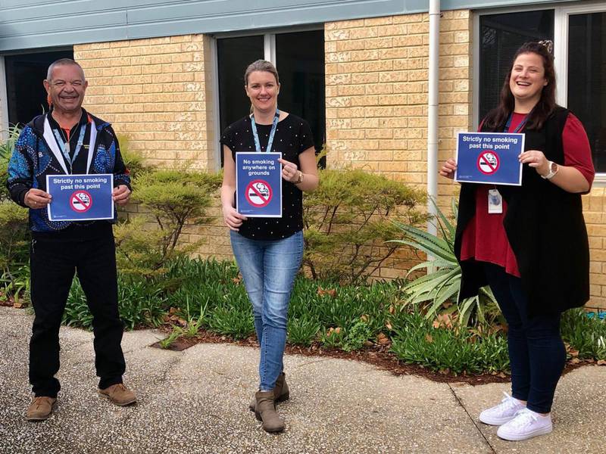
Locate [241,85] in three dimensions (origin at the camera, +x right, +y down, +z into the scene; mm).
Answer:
(-671, -1535, 7777)

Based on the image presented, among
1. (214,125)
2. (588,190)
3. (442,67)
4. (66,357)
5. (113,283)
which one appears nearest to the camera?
(588,190)

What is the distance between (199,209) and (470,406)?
11.5 ft

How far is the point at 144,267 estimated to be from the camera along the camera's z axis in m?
6.58

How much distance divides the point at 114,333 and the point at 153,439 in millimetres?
755

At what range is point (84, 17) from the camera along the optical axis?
840 centimetres

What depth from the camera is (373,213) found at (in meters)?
6.96

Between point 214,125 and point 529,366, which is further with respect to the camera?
point 214,125

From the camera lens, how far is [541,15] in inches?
241

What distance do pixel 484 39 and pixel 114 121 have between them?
171 inches

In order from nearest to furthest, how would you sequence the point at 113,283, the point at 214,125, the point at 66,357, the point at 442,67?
the point at 113,283
the point at 66,357
the point at 442,67
the point at 214,125

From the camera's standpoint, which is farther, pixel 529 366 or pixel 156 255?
pixel 156 255

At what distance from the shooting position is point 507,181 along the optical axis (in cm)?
355

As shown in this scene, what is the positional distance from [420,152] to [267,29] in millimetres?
2148

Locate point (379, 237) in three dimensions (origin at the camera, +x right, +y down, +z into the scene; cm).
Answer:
(70, 9, 655)

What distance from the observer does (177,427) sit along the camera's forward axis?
4.09 metres

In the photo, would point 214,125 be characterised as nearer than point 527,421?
No

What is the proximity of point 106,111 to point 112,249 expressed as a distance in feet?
14.7

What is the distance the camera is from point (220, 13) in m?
7.54

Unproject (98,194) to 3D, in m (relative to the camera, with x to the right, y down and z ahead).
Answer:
(-1.17, -0.18, 4.09)

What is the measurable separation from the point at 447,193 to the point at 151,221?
3492 millimetres

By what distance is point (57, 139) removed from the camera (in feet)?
13.5

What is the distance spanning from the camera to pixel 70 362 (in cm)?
528
